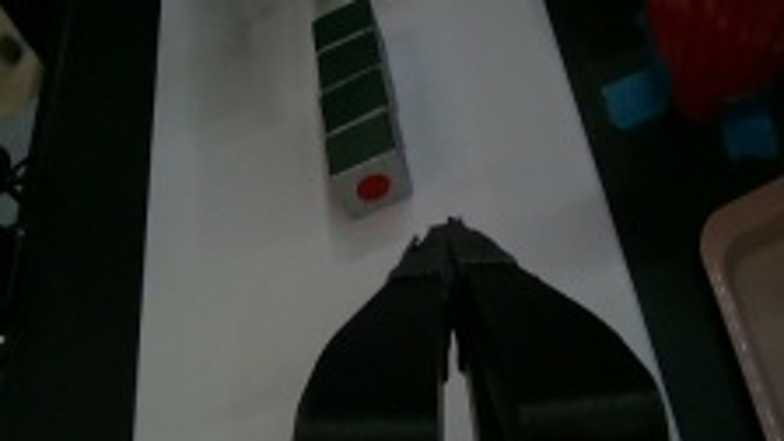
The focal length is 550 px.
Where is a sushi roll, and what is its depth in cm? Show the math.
Pixel: (355, 106)
Endpoints: (322, 114), (394, 100)
Size in the image = sqrt((394 - 322)^2 + (114 - 100)^2) = 73 px
True size: about 3.8 cm
Distance = focal length * true size / size in the image = 550 * 3.8 / 73 = 28.6 cm
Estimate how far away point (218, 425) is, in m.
0.28
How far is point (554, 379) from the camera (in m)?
0.08
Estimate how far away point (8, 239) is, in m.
0.35
